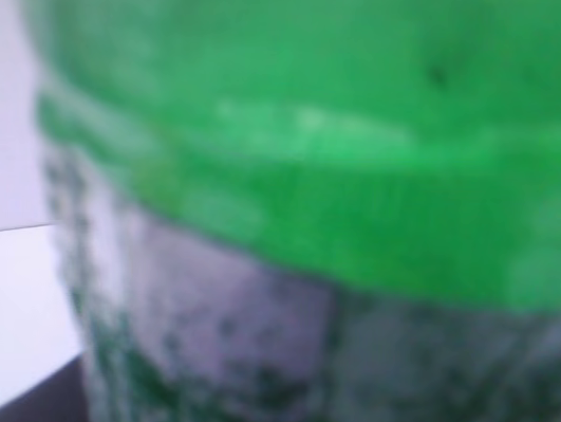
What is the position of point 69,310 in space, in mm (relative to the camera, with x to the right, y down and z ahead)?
(-121, 57, 300)

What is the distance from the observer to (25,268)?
1.084ft

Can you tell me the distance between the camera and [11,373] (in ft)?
0.874

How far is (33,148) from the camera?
1.088 feet

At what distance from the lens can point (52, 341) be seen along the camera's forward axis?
282 mm

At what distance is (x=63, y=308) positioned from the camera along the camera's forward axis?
0.986 ft

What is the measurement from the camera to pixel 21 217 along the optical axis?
14.10 inches

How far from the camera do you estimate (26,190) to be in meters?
0.348

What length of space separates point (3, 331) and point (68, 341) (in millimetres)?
39

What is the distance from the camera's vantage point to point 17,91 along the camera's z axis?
31.0 centimetres

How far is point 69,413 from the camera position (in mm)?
70

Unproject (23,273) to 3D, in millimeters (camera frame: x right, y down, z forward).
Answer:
(-160, 39, 326)

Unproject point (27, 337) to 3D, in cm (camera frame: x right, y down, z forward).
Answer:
(-13.7, 6.8, 28.4)
